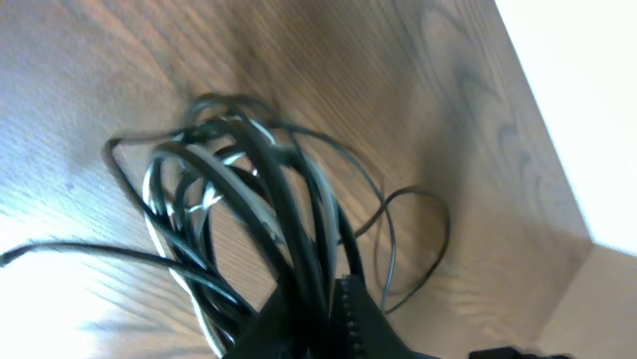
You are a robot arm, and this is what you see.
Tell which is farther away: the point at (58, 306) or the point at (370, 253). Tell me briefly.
The point at (370, 253), I'd say.
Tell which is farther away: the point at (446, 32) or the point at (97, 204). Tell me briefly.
The point at (446, 32), I'd say.
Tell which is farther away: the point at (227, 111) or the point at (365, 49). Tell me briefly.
The point at (365, 49), I'd say.
